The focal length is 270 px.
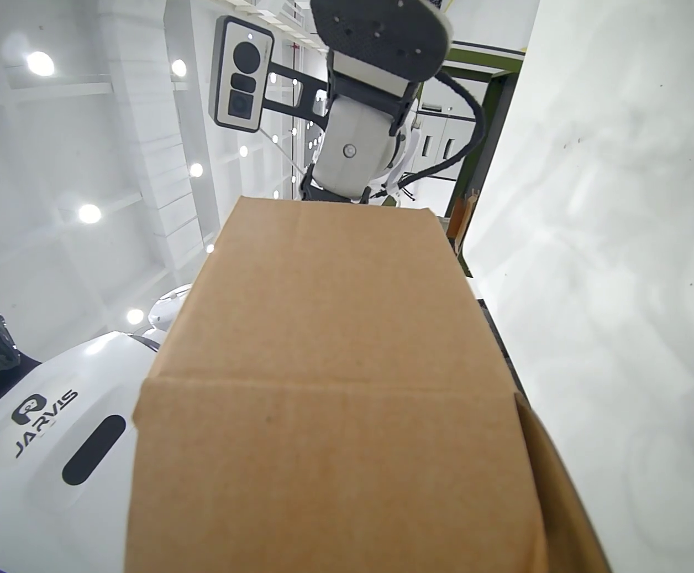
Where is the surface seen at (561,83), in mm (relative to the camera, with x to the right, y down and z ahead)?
(253, -237, 280)

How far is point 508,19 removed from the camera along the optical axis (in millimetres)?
1471

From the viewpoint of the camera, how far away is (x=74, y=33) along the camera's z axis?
246.1 cm

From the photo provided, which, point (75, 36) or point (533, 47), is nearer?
point (533, 47)

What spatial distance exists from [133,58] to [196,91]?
0.886 metres

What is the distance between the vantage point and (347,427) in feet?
0.191

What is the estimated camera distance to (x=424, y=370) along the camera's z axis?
0.224 feet

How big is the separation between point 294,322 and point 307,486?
0.123 ft

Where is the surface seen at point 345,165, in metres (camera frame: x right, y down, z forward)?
(-0.001, -0.080, 0.169)

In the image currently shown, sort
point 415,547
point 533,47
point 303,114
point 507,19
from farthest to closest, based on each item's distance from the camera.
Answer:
point 507,19 > point 533,47 > point 303,114 > point 415,547

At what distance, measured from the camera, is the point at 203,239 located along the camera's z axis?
4.572 metres

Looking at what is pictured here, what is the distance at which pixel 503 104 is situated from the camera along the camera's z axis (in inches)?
31.32

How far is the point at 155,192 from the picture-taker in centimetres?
358.5

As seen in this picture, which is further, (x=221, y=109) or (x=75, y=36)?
(x=75, y=36)

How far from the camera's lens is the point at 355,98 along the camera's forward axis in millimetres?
135

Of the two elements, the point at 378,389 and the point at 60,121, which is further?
the point at 60,121

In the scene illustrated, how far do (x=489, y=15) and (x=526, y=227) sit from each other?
251.5 centimetres

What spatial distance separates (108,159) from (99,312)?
6.744 ft

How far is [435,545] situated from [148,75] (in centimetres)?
503.4

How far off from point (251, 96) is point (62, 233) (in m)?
4.252

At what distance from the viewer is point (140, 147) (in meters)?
3.274

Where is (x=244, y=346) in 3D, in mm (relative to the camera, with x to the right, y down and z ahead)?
(-26, 15, 67)

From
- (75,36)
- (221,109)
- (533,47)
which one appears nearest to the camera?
(221,109)
